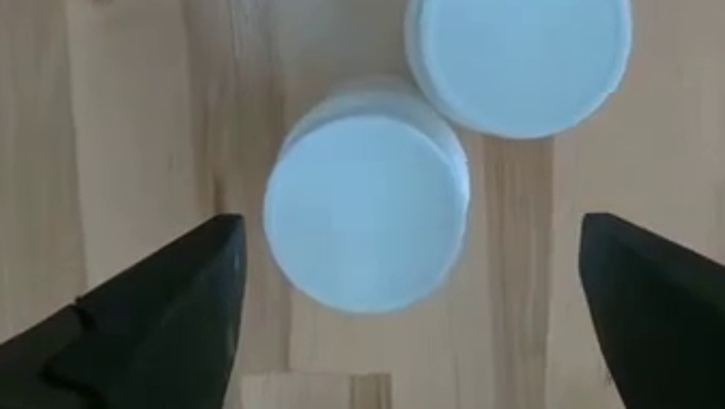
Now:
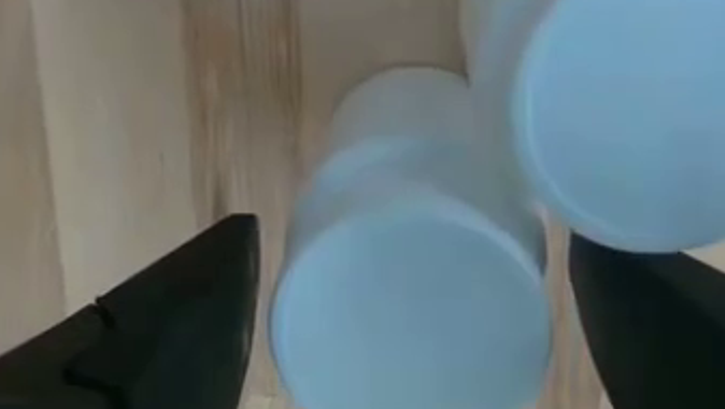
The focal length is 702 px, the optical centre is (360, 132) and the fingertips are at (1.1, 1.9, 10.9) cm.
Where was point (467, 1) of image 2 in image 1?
[405, 15]
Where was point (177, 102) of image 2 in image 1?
[183, 118]
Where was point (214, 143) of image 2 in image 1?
[212, 151]
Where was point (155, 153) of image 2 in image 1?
[165, 164]
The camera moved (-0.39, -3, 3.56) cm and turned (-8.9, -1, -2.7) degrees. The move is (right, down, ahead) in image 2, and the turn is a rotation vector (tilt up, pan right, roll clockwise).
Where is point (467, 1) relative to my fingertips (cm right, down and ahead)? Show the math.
Match in image 1: (405, 15)
Lens distortion: small
Corrected for the turn = (405, 15) rotated by (8.9, 1, 2.7) degrees = (428, -99)
Shift in y = -99 - 1 = -100 px
Pixels from centre = -99 - 132 = -231 px
Depth = (focal length · move down - pixels from centre · move ahead) / shift = (702 · (-3) - (-231) · 3.56) / (-100) = (-2106 - (-822.36)) / (-100) = -1283.64 / (-100) = 12.8 cm
Right of the camera = (x - centre x) · depth / focal length = (467 - 360) · 12.8 / 702 = 2.0 cm
Down from the camera = (y - centre y) · depth / focal length = (1 - 132) · 12.8 / 702 = -2.4 cm
Offset = (right, down, depth) - fingertips = (2.0, -2.4, 12.8) - (1.1, 1.9, 10.9) = (0.9, -4.3, 1.9) cm
Would the fingertips close on that exact spot? no
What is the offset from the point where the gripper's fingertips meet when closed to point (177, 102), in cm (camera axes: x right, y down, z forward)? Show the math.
Match in image 1: (183, 118)
Lens distortion: small
Corrected for the turn = (183, 118) rotated by (8.9, 1, 2.7) degrees = (197, 0)
Shift in y = 0 - 102 = -102 px
Pixels from centre = 0 - 132 = -132 px
Depth = (focal length · move down - pixels from centre · move ahead) / shift = (702 · (-3) - (-132) · 3.56) / (-102) = (-2106 - (-469.92)) / (-102) = -1636.08 / (-102) = 16.0 cm
Right of the camera = (x - centre x) · depth / focal length = (177 - 360) · 16.0 / 702 = -4.2 cm
Down from the camera = (y - centre y) · depth / focal length = (102 - 132) · 16.0 / 702 = -0.7 cm
Offset = (right, down, depth) - fingertips = (-4.2, -0.7, 16.0) - (1.1, 1.9, 10.9) = (-5.3, -2.6, 5.1) cm
Would the fingertips close on that exact spot? no
